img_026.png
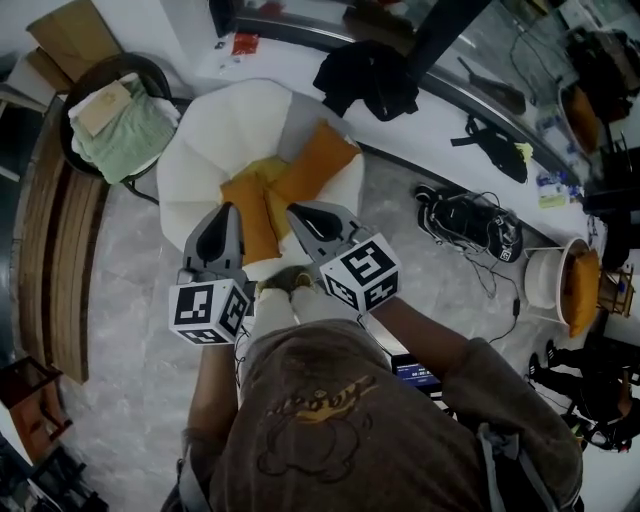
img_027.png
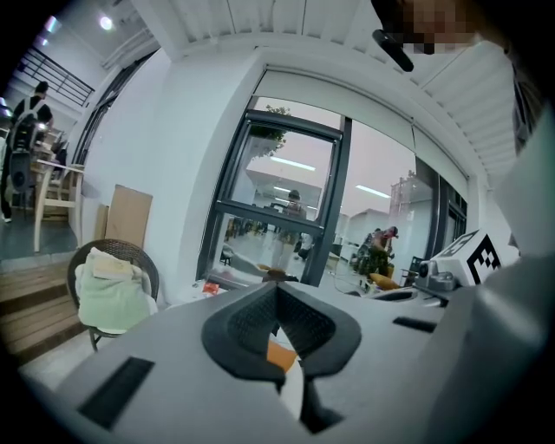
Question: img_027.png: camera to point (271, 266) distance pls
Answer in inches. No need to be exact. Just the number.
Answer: 50

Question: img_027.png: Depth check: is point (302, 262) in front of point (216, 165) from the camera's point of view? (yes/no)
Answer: No

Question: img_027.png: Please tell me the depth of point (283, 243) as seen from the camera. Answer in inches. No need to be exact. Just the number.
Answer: 48

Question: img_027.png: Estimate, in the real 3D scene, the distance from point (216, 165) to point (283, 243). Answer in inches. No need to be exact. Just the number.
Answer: 34

